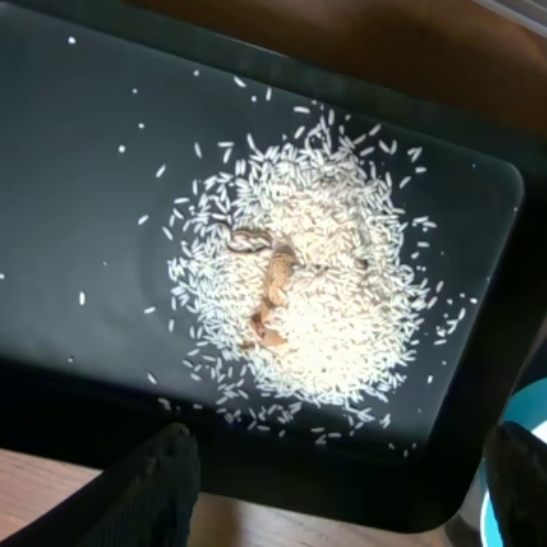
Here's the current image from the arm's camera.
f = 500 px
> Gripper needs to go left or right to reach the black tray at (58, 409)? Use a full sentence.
In this image, the black tray at (58, 409) sits on the gripper's left.
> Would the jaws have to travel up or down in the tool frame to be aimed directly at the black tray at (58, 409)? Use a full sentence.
In gripper coordinates, the vertical direction toward the black tray at (58, 409) is down.
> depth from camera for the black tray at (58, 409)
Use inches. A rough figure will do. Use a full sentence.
From where the picture was taken, the black tray at (58, 409) is about 9 inches away.
